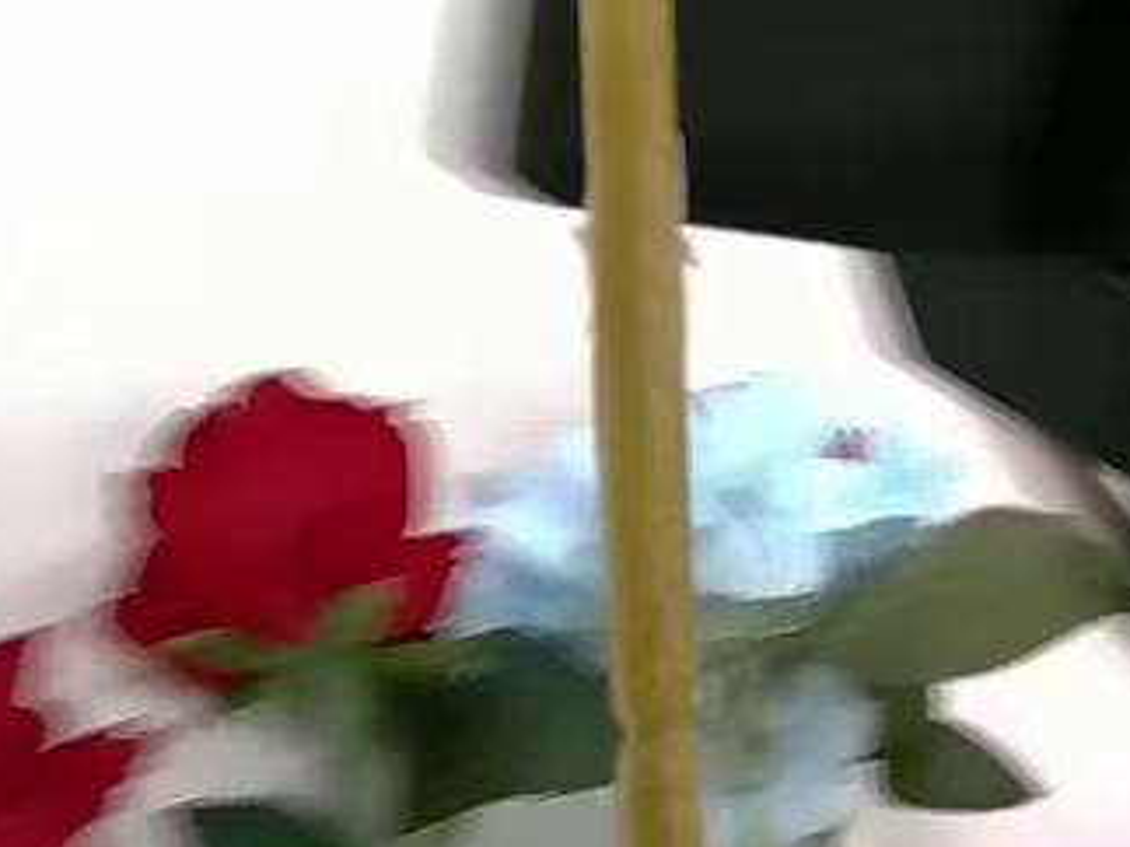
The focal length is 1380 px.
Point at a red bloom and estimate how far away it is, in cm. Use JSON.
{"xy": [267, 505], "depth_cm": 31.5}
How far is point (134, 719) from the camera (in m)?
0.329
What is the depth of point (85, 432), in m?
0.360
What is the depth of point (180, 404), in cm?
38.3
